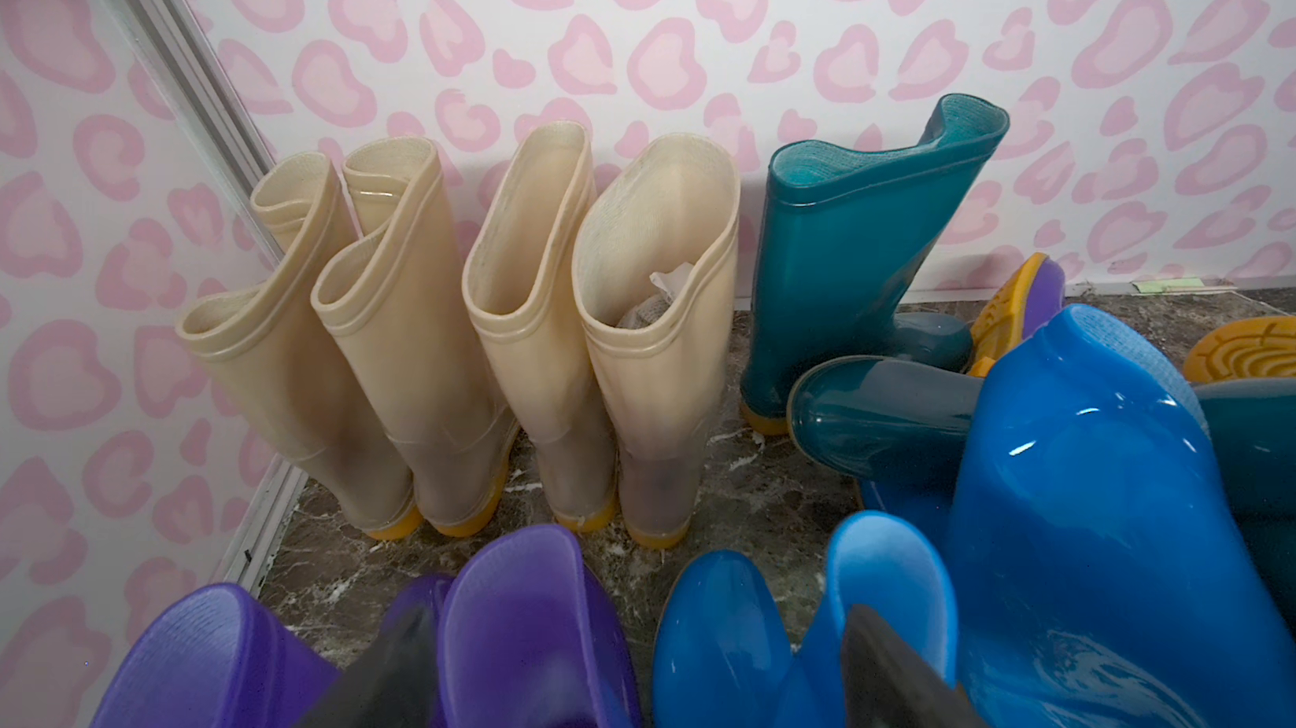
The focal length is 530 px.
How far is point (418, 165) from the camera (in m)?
0.322
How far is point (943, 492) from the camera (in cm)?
37.7
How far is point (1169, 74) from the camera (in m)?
0.470
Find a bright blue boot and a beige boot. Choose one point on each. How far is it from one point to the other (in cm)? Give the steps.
Bright blue boot: pixel (1126, 636), depth ≈ 22.9 cm
Beige boot: pixel (659, 220), depth ≈ 35.3 cm
Difference across the image ≈ 27.7 cm
Depth difference = 35.3 − 22.9 = 12.4 cm
Distance = √(difference across the image² + depth difference²) = √(27.7² + 12.4²) = 30.3 cm
